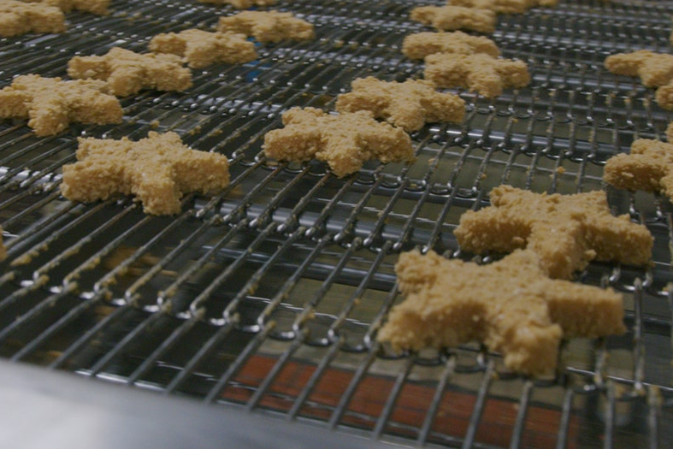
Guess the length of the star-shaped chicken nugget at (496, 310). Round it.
0.06 metres end to end.
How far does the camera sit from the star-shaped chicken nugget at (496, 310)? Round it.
0.30 metres or so.
